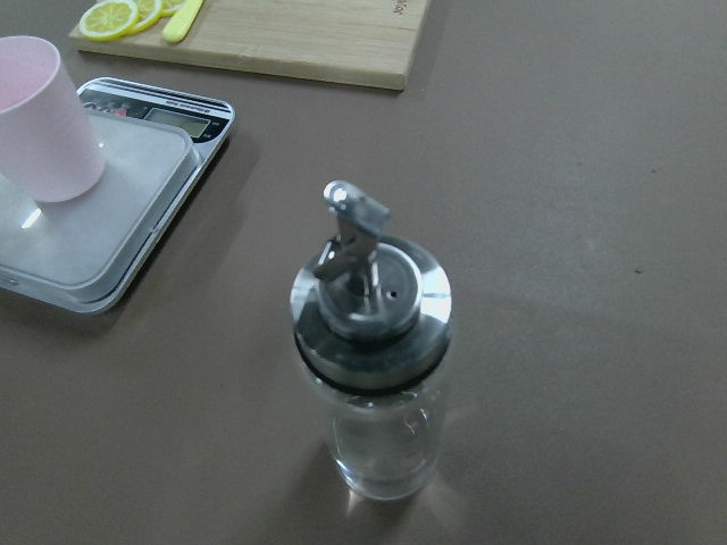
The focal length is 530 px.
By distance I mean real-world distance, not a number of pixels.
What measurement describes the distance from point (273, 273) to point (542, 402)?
0.19 meters

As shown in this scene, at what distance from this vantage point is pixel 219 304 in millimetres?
353

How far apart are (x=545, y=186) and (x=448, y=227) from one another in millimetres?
84

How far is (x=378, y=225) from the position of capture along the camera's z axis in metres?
0.13

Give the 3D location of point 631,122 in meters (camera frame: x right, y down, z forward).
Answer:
(0.216, -0.121, 0.425)

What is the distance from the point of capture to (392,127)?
1.426 feet

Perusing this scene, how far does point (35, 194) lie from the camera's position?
1.126ft

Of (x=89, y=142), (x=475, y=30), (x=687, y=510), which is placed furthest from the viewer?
(x=475, y=30)

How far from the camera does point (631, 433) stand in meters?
0.30

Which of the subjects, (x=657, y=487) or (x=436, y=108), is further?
(x=436, y=108)

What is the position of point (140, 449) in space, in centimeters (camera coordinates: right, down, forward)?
(-13.1, 10.4, 30.5)

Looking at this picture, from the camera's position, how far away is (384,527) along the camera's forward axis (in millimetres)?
277

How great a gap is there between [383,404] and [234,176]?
0.960 feet

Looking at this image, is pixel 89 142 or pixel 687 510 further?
pixel 89 142

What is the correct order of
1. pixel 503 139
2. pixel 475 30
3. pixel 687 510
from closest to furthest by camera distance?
pixel 687 510 < pixel 503 139 < pixel 475 30

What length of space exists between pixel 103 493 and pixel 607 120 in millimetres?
444

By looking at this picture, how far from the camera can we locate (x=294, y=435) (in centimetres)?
30.5

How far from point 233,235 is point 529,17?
35.6 centimetres

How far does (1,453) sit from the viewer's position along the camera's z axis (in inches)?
12.11

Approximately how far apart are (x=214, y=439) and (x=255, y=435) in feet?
0.08

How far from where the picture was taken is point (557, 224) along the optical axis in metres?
0.38

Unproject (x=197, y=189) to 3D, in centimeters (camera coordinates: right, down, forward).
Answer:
(-13.1, -6.4, 40.9)

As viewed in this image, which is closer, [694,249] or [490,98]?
[694,249]
